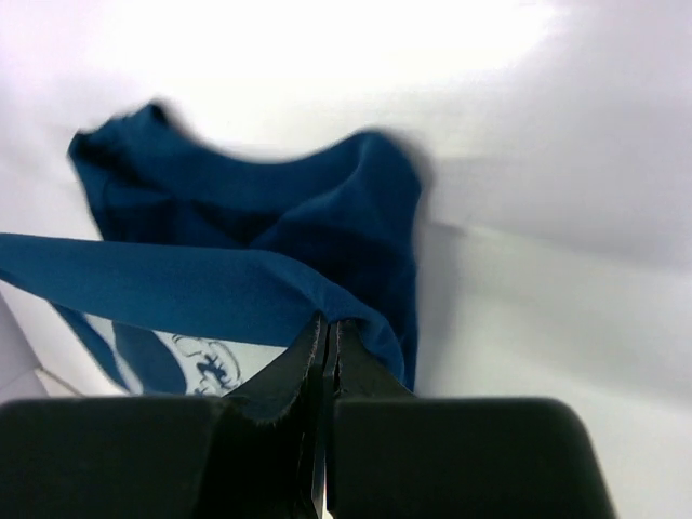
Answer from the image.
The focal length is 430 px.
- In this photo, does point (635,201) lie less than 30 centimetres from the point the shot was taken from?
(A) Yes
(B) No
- (A) Yes
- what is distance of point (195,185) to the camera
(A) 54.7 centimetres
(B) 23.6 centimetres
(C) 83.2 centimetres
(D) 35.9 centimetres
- (B) 23.6 centimetres
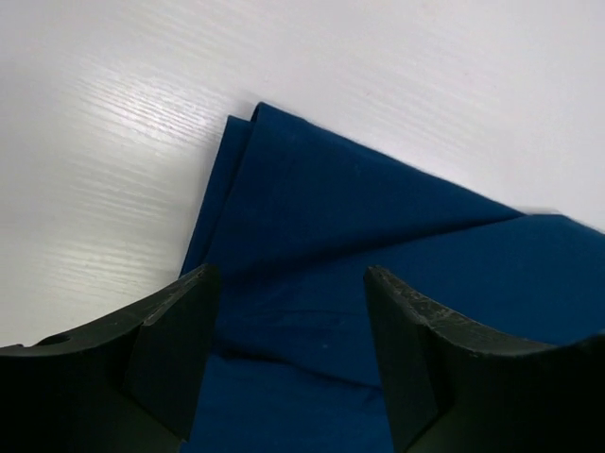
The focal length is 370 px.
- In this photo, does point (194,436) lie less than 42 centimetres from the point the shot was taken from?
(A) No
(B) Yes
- (B) Yes
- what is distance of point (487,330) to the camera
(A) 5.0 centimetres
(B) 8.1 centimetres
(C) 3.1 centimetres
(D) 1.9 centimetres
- (B) 8.1 centimetres
